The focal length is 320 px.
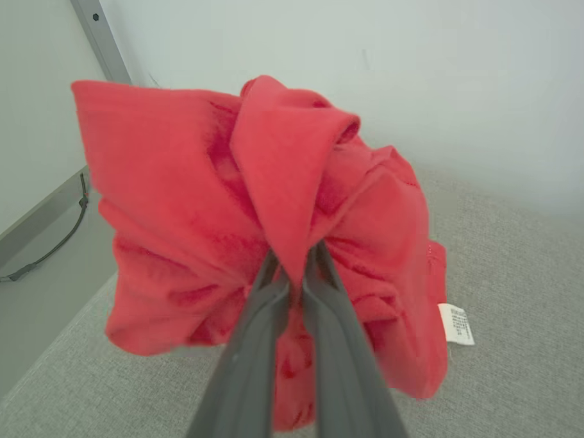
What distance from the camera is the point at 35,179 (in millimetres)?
548

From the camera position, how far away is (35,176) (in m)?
0.545

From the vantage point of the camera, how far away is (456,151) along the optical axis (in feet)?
1.416

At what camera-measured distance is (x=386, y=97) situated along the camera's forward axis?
1.397ft

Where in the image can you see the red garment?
(172, 179)

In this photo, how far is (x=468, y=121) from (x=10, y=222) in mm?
751

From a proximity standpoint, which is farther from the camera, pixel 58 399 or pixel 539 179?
pixel 539 179

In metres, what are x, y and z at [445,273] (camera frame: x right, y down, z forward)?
(0.114, 0.041, 0.234)

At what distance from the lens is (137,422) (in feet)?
0.622

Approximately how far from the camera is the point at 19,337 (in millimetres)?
546

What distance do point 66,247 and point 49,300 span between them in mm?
120

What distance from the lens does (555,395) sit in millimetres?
183

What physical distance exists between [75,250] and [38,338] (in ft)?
0.594

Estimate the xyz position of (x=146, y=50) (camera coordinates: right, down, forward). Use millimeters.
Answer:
(-282, -325, 589)

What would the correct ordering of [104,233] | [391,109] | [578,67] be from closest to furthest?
1. [578,67]
2. [391,109]
3. [104,233]

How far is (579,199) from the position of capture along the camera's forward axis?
0.395 m

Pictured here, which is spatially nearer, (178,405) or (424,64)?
(178,405)

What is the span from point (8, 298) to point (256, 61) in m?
0.646
